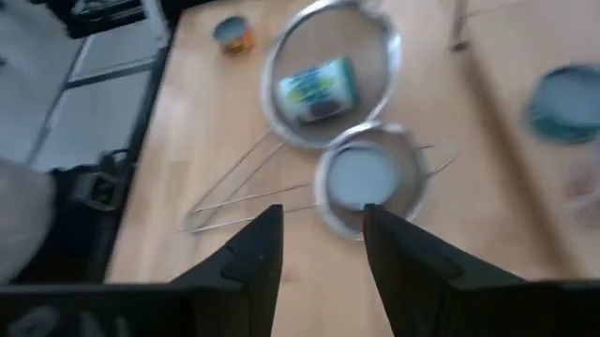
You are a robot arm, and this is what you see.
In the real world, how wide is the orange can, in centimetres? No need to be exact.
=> 5
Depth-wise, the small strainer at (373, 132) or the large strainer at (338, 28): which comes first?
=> small strainer
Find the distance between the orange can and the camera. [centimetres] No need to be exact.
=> 48
